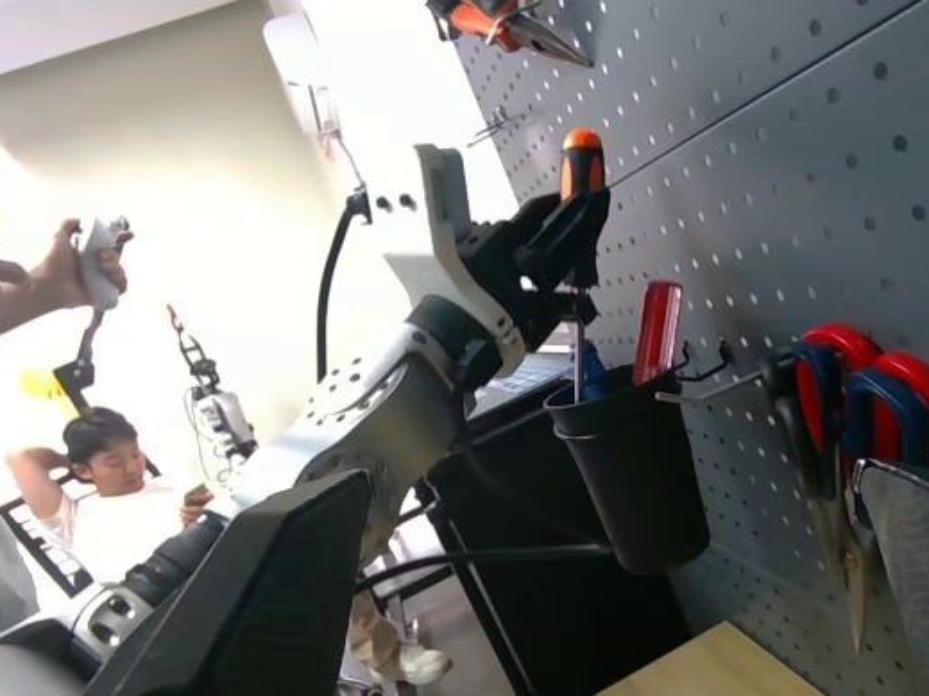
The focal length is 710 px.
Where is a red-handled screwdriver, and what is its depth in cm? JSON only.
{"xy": [656, 333], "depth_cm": 39.4}
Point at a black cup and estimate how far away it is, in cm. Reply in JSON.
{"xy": [629, 460], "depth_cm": 39.8}
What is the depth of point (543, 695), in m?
0.767
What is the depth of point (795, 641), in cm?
49.7
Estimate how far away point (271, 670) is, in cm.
7.0
